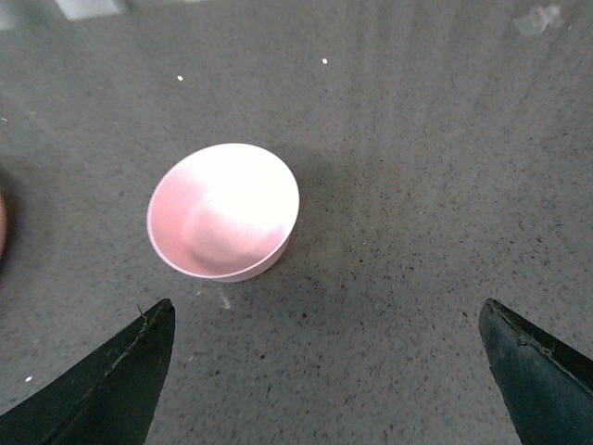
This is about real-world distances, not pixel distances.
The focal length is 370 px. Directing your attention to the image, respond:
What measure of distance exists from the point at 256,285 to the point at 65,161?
0.257 meters

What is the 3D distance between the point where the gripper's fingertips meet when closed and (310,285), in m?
0.197

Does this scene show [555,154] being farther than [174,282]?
Yes

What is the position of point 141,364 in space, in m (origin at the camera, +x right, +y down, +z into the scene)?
(-0.034, 0.030, 0.081)

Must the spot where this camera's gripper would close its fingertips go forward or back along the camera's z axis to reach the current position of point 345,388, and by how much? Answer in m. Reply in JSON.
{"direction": "forward", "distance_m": 0.155}

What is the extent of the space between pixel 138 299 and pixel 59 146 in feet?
0.722

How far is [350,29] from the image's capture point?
46.3 centimetres

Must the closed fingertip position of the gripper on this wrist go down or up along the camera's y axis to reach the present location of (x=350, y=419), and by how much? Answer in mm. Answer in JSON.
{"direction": "down", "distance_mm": 106}

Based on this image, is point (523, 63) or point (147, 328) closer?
point (147, 328)

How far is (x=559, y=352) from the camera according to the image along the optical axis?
0.077m

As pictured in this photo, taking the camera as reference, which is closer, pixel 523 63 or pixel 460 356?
pixel 460 356

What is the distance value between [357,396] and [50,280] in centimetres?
27.0

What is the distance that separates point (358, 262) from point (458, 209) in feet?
0.332

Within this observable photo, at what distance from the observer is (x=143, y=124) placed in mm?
406

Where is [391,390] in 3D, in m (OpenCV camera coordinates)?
(0.065, 0.113, 0.253)

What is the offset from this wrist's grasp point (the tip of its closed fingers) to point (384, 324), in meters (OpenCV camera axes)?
(0.058, 0.051, 0.175)

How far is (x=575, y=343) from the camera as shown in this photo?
25.6 cm

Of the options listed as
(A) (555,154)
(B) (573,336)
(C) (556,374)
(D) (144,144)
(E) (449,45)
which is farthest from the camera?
(E) (449,45)

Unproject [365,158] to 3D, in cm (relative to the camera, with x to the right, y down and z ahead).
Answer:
(6.6, -6.6, 35.5)

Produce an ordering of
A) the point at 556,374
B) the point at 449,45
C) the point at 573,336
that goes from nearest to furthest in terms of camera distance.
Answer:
the point at 556,374, the point at 573,336, the point at 449,45

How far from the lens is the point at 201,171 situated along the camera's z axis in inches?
12.55

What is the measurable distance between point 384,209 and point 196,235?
0.544 feet

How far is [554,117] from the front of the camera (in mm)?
362

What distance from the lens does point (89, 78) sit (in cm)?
45.8

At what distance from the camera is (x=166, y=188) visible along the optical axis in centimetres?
30.3

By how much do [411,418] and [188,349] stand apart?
165mm

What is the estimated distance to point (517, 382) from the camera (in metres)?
0.085
